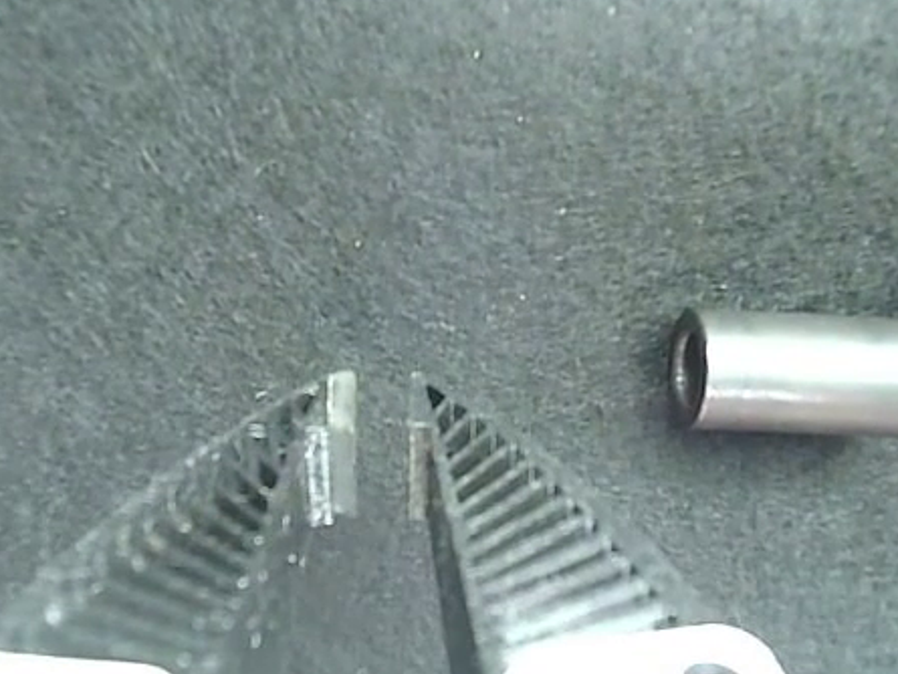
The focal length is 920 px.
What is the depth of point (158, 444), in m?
0.136
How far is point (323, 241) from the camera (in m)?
0.131
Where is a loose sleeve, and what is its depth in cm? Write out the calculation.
Pixel: (810, 374)
Opposite edges: (804, 432), (810, 313)
Span in pixels = sqrt((810 - 804)^2 + (432 - 313)^2) = 119 px
Real span: about 1.6 cm
Depth = focal length * real span / span in pixels = 920 * 1.6 / 119 = 12.4 cm
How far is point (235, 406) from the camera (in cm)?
13.5
